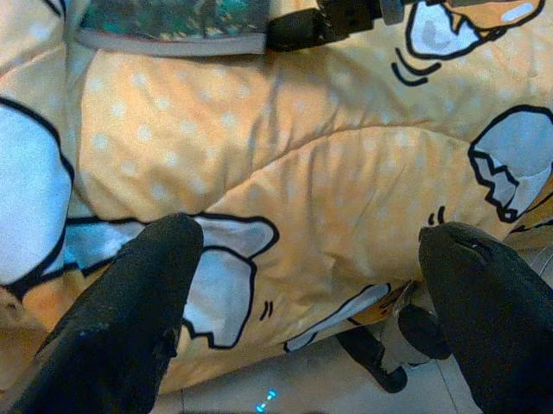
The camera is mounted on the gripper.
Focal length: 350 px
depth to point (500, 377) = 0.07 m
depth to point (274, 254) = 0.32 m
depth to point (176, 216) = 0.09 m
